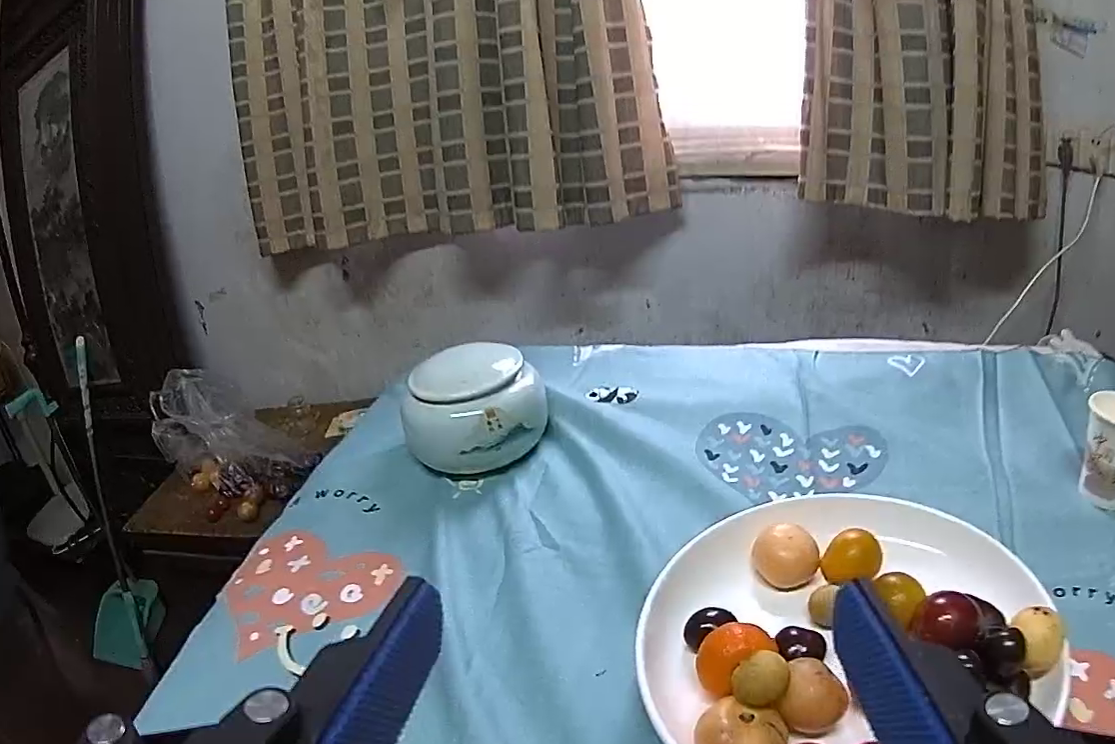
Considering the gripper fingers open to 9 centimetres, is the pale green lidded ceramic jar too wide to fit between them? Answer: yep
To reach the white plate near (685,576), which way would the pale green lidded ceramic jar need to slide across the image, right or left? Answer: right
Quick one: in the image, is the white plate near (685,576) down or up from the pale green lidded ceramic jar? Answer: down
